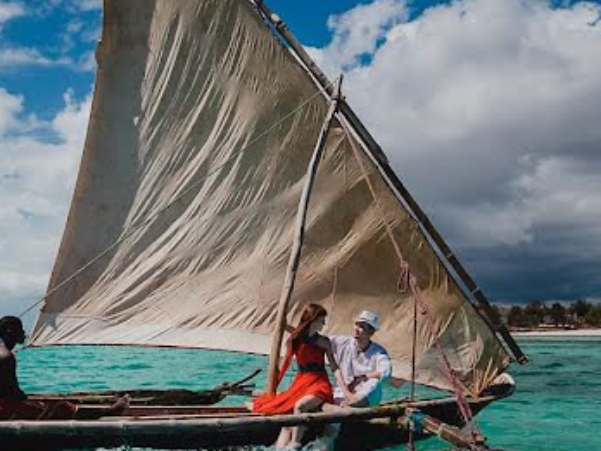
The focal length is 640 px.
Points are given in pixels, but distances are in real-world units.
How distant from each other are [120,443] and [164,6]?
331 inches

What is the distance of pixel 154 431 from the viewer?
8.46 meters

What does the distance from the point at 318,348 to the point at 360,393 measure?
0.98 m

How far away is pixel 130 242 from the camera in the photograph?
12.1 metres

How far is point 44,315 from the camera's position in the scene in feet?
38.1

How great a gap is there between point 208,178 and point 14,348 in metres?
5.11

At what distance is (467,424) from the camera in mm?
9076

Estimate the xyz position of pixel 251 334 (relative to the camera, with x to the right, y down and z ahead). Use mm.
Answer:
(-1035, 2081, 12099)

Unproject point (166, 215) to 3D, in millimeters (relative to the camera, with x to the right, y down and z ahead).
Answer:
(-2695, -203, 12204)

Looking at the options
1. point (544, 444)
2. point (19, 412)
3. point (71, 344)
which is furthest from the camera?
point (544, 444)

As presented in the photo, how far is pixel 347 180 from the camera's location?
12.2m

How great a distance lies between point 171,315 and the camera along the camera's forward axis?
12067 mm

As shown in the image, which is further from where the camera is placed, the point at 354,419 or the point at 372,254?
the point at 372,254

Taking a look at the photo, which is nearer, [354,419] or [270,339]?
[354,419]

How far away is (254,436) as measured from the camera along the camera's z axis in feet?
29.7

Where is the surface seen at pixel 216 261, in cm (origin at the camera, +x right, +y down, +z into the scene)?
(-172, 71, 1227)

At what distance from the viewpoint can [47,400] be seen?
31.3ft

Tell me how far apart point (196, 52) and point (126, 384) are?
747 inches

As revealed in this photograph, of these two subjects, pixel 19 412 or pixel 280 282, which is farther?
pixel 280 282

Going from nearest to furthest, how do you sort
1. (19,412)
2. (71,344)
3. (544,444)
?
(19,412), (71,344), (544,444)

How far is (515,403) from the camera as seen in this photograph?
2285 centimetres

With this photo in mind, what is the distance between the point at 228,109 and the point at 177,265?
318cm

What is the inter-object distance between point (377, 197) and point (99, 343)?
230 inches
